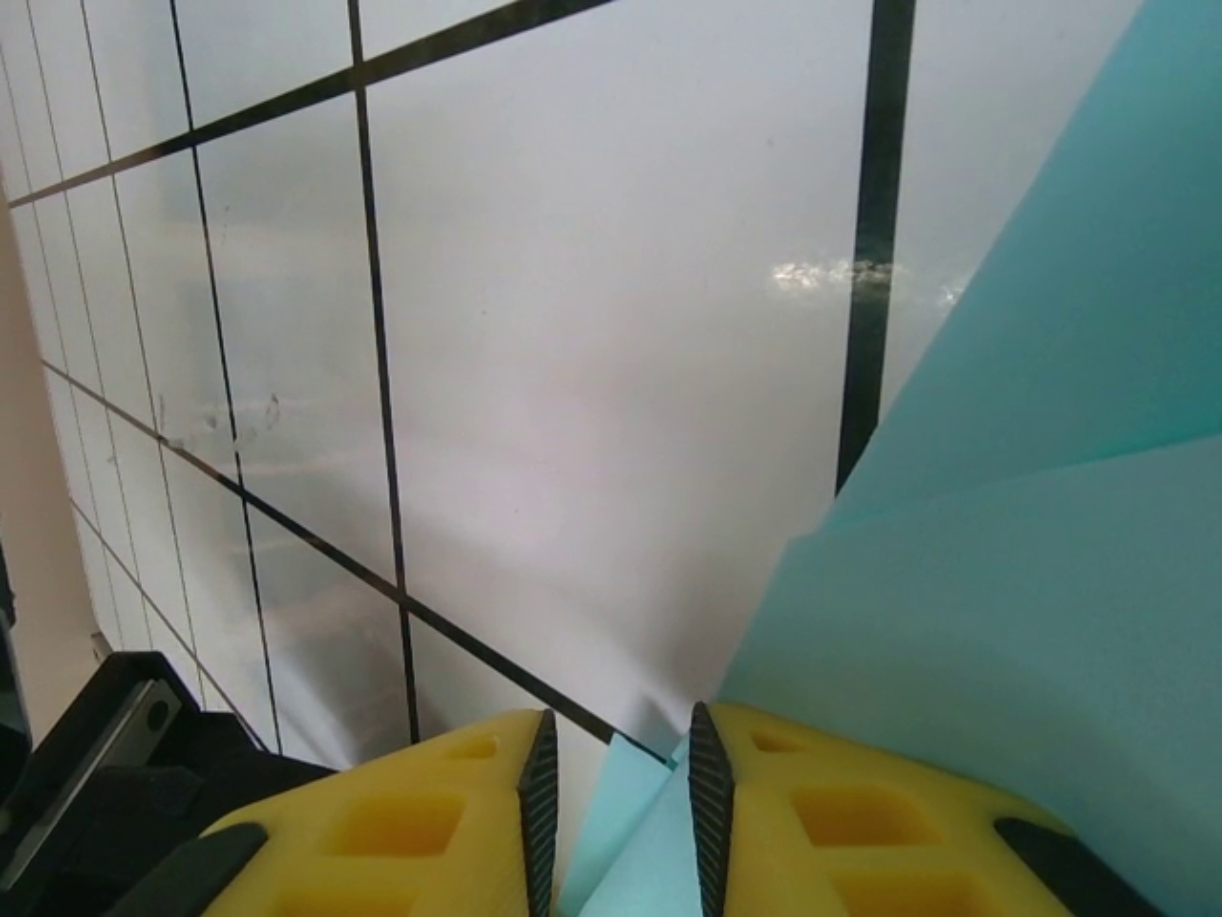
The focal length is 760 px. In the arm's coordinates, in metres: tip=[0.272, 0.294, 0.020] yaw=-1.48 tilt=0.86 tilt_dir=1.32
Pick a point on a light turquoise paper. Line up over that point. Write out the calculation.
Light turquoise paper: pixel (634, 774)
Going straight down, the gripper lands at: (687, 712)
Error right in the picture ≈ -0.010 m
Error up in the picture ≈ -0.014 m
Picture right, in the arm's axes = (cos(yaw), sin(yaw)) = (cos(-1.48), sin(-1.48)) = (0.091, -0.996)
Picture up, in the arm's axes = (-sin(yaw), cos(yaw)) = (0.996, 0.091)
Move = error right · picture right + error up · picture up = -0.010 · (0.091, -0.996) + (-0.014) · (0.996, 0.091) = (-0.015, 0.009) m
Target = tip + move = (0.272, 0.294) + (-0.015, 0.009) = (0.257, 0.303) m
Length of the move = √((-0.015)² + 0.009²) = 0.017 m
Lined up to begin with (within 0.02 m)? 0.017 < 0.02, so yes
